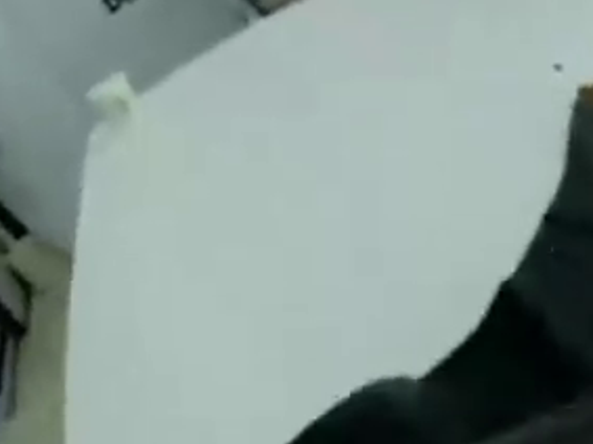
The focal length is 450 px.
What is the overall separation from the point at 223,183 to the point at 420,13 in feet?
1.130

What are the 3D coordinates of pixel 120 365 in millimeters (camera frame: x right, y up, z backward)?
(-127, -100, -291)

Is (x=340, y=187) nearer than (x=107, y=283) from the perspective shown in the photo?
Yes

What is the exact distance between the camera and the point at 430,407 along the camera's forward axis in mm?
166

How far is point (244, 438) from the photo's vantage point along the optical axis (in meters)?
0.210

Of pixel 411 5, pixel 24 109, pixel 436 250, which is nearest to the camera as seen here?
pixel 436 250

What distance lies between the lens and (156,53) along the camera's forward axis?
7.390ft

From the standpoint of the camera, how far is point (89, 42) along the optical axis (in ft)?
6.811

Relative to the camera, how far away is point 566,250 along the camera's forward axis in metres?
0.206

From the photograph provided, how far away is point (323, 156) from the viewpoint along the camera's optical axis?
36.1 centimetres

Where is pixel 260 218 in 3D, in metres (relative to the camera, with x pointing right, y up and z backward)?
(-0.027, 0.003, -0.338)

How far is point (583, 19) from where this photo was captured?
370 mm

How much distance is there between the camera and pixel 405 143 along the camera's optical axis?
328 millimetres

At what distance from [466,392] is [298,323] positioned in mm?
107

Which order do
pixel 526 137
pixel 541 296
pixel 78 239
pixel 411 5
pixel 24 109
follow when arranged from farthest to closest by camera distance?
1. pixel 24 109
2. pixel 411 5
3. pixel 78 239
4. pixel 526 137
5. pixel 541 296

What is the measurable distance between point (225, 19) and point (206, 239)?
2293 millimetres

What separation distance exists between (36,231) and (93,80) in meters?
0.905

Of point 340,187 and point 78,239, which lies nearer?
point 340,187

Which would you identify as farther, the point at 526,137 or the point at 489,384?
the point at 526,137

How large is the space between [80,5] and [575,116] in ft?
7.886

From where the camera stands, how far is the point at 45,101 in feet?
6.384

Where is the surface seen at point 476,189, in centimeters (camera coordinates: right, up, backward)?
(11.3, 2.4, -26.6)

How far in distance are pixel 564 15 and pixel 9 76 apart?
2.247m
